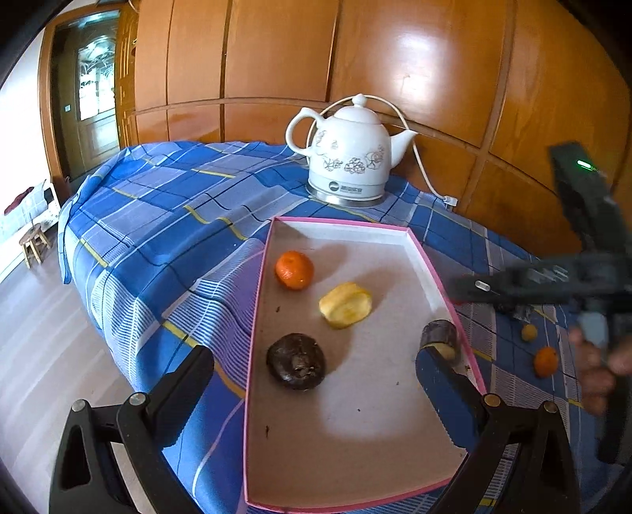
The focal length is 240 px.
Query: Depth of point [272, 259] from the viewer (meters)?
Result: 0.276 meters
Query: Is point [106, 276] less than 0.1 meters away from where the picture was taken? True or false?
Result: false
